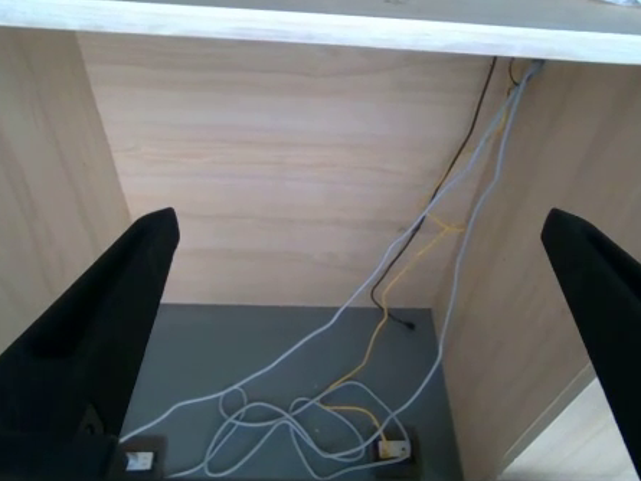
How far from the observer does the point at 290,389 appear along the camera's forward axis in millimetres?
1161

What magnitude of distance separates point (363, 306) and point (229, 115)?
2.106 feet

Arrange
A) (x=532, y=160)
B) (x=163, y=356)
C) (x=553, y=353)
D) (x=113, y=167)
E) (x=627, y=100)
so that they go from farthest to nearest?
(x=163, y=356) > (x=113, y=167) > (x=532, y=160) > (x=553, y=353) > (x=627, y=100)

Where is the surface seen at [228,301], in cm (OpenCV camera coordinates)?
(-23.8, 16.5, 129.2)

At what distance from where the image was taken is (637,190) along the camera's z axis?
1.829 ft

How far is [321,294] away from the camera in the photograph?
1.277 m

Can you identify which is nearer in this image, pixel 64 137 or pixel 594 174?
pixel 594 174

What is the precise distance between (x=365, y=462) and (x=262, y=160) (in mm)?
689

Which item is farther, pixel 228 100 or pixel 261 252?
pixel 261 252

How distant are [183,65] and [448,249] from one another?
70.6 cm

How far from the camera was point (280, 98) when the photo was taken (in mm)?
871

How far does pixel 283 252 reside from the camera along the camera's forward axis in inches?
45.53

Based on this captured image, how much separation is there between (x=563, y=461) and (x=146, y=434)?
2.784 feet

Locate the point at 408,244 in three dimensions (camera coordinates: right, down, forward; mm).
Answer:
(211, 11, 1135)

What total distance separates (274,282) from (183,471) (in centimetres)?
46.9

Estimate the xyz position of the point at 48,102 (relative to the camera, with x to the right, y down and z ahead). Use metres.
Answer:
(-0.395, -0.200, 0.722)

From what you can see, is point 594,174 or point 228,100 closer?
point 594,174

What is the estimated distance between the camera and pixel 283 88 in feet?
2.812

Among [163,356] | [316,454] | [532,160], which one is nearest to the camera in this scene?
[532,160]

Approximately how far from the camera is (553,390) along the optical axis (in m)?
0.720

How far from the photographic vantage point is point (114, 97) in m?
0.867

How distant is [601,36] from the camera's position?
0.273 meters

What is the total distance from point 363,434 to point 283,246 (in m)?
0.466
